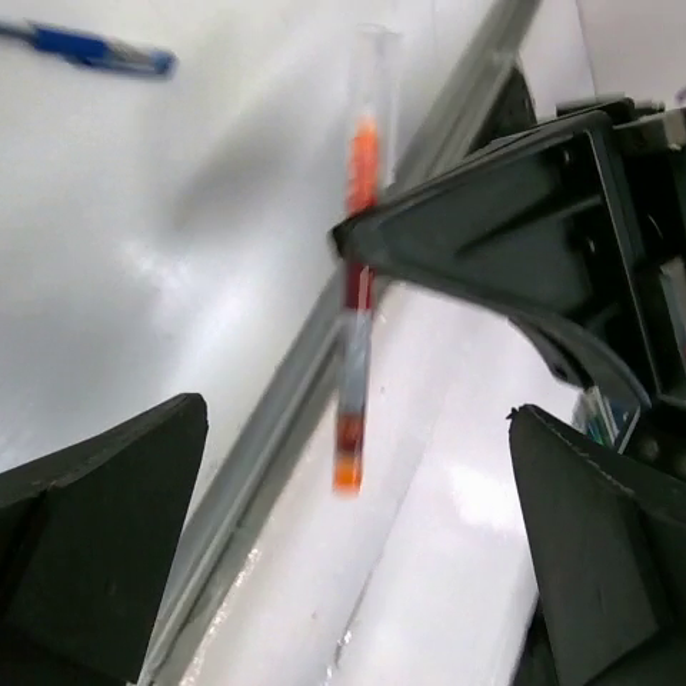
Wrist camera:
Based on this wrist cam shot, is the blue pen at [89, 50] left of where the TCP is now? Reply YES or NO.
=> YES.
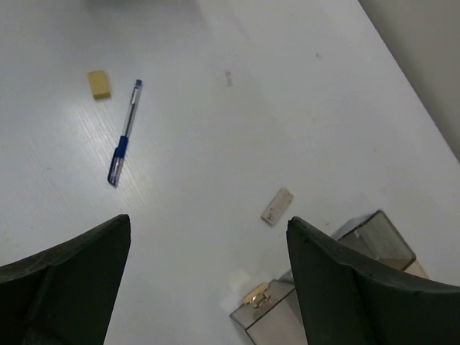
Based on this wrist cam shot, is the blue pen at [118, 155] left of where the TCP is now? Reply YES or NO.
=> YES.
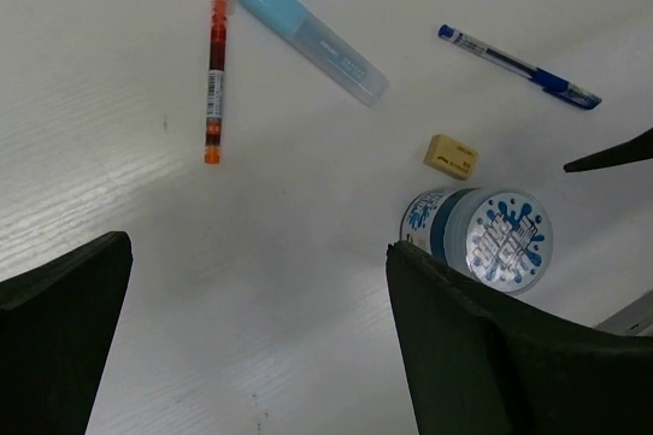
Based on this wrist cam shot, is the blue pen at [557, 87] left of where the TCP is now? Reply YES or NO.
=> NO.
